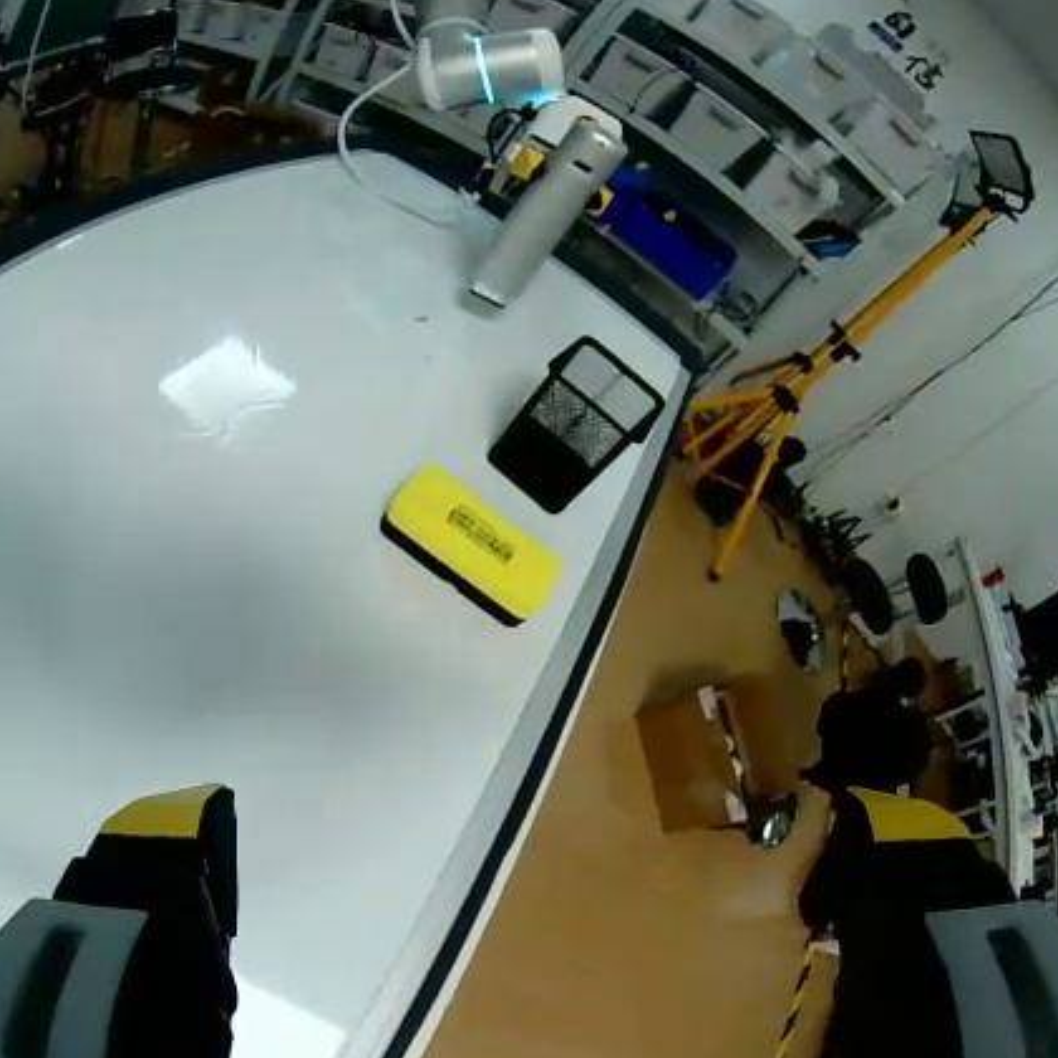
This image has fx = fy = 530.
the eraser z-depth: 12 inches
real distance the probe at (530, 202) to the eraser at (472, 542): 11 inches
distance camera to the probe: 14 inches
approx. length of the eraser: 4 inches
